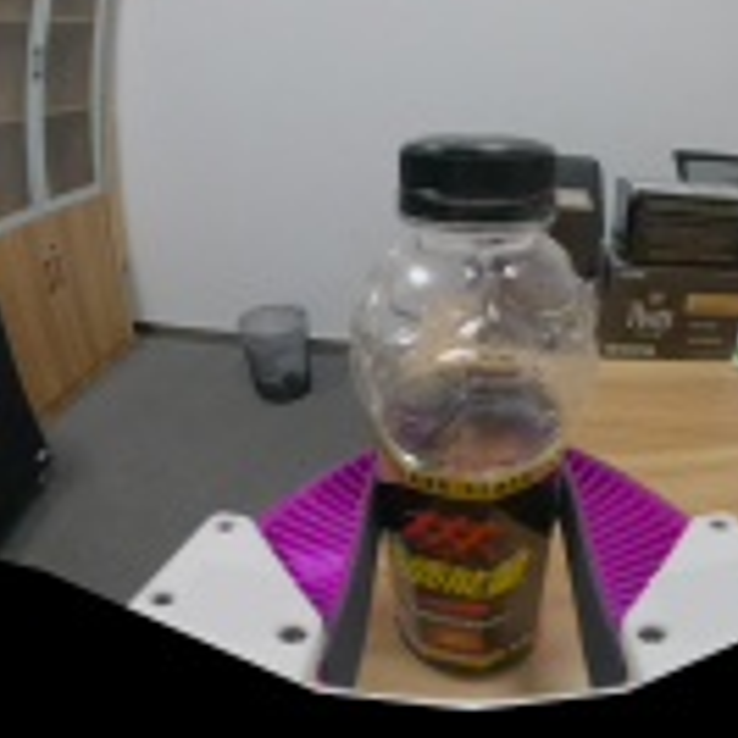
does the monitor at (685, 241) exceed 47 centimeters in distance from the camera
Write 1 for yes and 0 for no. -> 0
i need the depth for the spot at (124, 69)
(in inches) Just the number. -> 64.2
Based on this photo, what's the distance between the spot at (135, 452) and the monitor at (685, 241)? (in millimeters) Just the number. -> 1644
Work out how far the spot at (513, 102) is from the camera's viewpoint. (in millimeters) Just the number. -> 1345
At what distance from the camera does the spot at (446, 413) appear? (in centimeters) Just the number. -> 10.0
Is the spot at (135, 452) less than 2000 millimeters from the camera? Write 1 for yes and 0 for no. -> 1
